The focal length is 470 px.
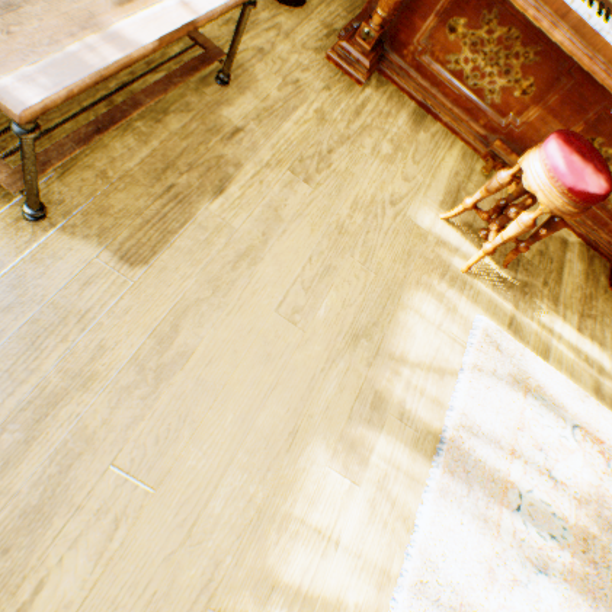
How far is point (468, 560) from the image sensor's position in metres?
1.75

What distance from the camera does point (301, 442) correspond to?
1714 millimetres

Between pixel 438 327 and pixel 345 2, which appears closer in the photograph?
pixel 438 327

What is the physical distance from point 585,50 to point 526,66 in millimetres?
525

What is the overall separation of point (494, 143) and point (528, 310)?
42.8 inches

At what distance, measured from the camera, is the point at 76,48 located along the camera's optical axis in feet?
4.29

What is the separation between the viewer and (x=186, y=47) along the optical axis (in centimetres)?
224

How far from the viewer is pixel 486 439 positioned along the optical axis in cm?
200

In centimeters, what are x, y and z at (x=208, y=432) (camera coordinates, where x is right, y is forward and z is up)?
(-31, 160, -41)

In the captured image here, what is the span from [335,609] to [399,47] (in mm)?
2821

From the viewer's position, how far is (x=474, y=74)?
2.62 m

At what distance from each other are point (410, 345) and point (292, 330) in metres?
0.57

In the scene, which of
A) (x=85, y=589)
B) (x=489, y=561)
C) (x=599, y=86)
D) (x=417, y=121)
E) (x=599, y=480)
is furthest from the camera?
(x=417, y=121)

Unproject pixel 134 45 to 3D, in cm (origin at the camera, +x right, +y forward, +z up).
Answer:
(-50, 139, 78)

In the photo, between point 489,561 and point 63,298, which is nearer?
point 63,298

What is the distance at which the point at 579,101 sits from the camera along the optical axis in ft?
8.01

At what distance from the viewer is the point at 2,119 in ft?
5.72

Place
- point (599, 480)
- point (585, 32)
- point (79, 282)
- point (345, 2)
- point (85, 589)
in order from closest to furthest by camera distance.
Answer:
point (85, 589)
point (79, 282)
point (585, 32)
point (599, 480)
point (345, 2)

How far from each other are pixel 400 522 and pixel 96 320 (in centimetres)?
129

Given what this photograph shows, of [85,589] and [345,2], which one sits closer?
[85,589]

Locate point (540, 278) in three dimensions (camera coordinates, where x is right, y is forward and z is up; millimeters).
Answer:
(1409, 2668, 170)

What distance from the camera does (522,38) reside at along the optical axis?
93.1 inches

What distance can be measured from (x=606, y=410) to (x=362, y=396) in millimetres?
1491
